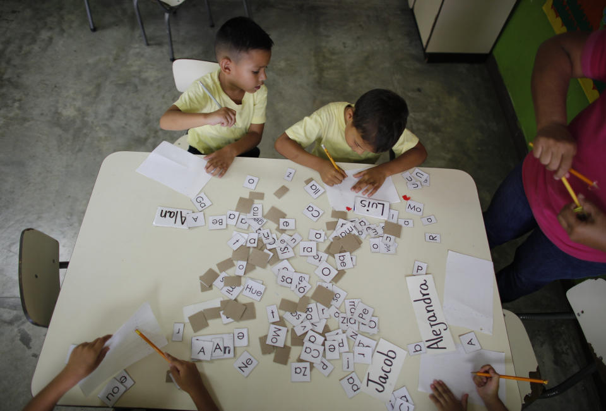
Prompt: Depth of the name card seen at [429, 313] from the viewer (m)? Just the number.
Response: 1.108

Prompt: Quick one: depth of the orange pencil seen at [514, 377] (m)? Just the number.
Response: 1.026

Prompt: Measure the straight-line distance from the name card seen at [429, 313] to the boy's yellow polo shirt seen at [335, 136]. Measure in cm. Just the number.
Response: 64.9

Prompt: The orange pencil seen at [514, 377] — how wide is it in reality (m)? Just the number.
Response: 0.008

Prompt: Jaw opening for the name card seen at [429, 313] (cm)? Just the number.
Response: 6.9

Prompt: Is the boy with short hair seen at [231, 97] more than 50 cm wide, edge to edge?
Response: nope

